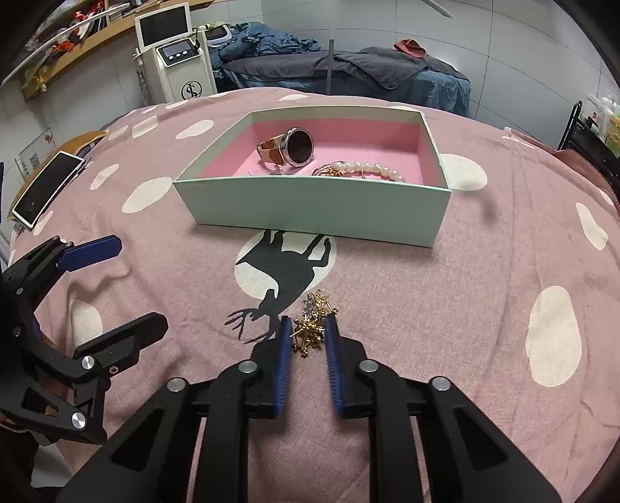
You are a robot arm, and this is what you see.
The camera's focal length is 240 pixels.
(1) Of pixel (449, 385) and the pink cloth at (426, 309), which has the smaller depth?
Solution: Should be pixel (449, 385).
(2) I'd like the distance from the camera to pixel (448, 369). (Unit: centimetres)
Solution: I'd say 9.7 centimetres.
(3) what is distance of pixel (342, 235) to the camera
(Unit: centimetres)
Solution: Roughly 16.3 centimetres.
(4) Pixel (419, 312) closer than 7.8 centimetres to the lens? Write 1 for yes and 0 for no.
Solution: 0
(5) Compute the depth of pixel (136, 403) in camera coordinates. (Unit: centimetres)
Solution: Its depth is about 9.4 centimetres.
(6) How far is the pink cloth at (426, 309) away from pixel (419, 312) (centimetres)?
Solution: Straight line: 0.4 centimetres.
